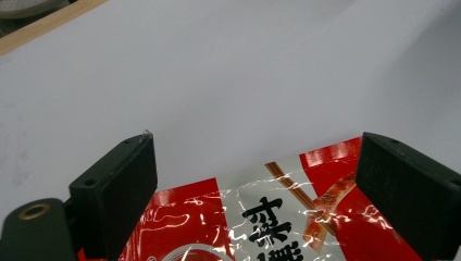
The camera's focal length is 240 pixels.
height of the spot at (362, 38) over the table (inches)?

0.0 in

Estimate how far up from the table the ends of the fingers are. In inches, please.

2.4 in

